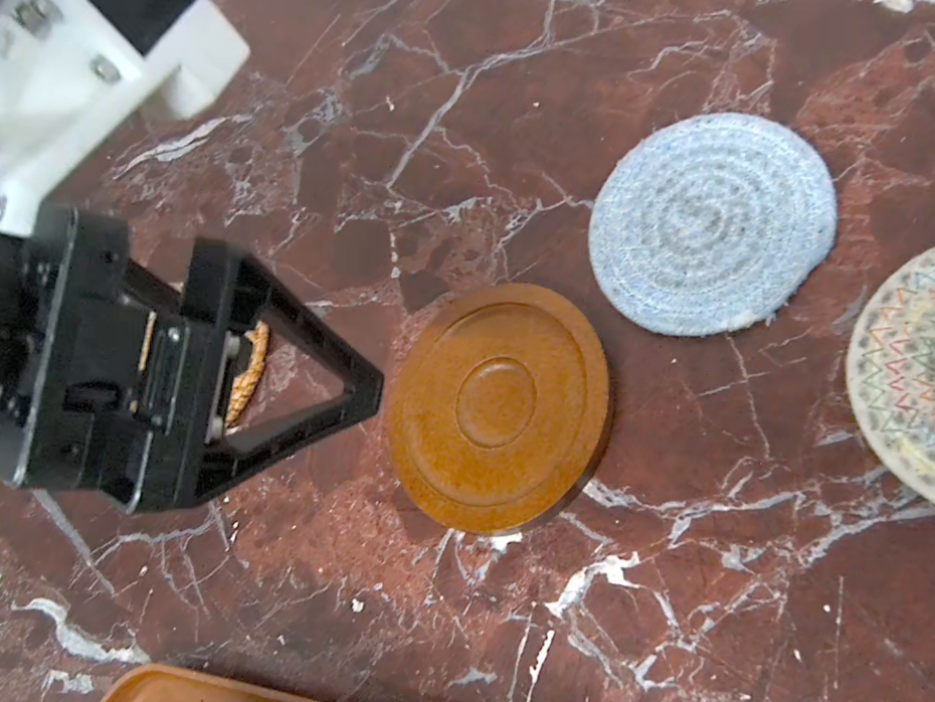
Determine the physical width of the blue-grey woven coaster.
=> 10.7 cm
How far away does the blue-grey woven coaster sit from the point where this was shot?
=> 30.2 cm
